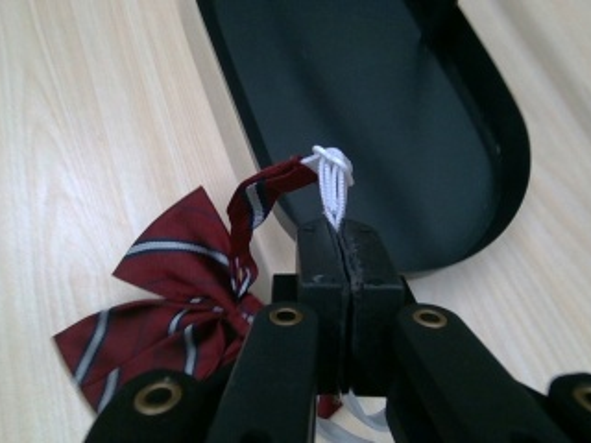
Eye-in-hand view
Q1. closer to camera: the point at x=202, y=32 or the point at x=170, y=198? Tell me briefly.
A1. That's the point at x=170, y=198.

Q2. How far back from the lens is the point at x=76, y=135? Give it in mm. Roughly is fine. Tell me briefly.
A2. About 246 mm.

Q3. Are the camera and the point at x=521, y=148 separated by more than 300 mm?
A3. Nope.

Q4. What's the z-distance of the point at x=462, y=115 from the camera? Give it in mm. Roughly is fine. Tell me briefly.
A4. Maybe 262 mm.

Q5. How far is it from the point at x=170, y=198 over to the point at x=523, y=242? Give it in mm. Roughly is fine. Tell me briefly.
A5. Estimated: 213 mm.

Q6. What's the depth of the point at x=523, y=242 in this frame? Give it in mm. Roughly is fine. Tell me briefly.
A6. 242 mm.

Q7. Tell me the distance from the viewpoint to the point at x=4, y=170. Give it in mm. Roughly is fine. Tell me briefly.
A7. The camera is 237 mm from the point at x=4, y=170.

